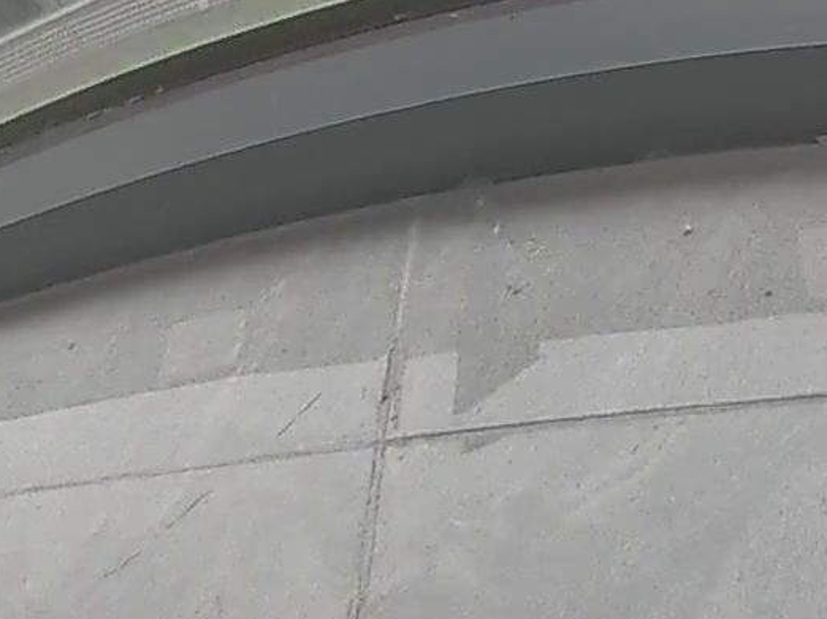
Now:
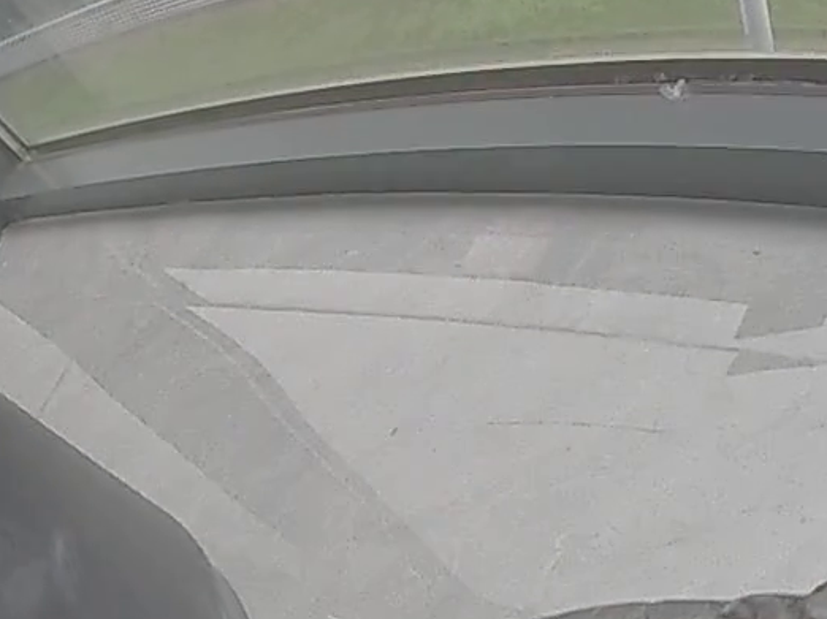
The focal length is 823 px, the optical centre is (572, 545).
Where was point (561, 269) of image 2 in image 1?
out of view
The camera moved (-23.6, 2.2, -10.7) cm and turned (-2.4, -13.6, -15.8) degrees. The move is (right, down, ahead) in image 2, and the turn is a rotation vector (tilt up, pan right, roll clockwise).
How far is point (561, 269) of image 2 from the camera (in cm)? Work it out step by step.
Same point in image 1: out of view, so can't triangulate
Estimated depth ≈ 55.0 cm
